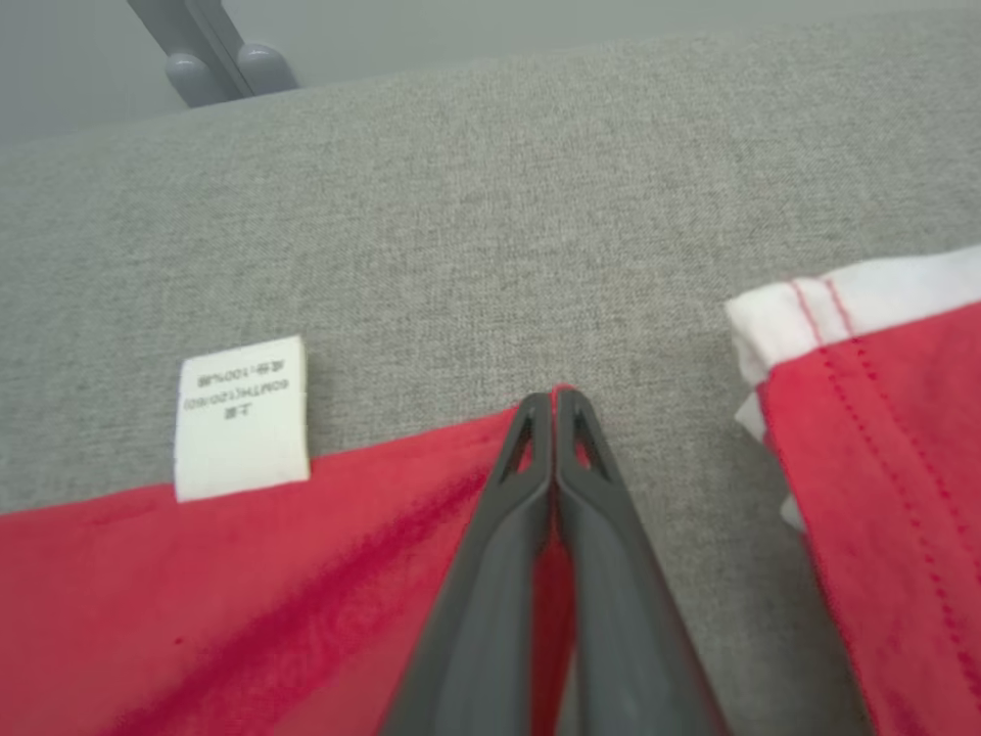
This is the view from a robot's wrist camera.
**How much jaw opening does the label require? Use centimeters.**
roughly 3.0 cm

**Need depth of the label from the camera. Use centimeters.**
Approximately 10.8 cm.

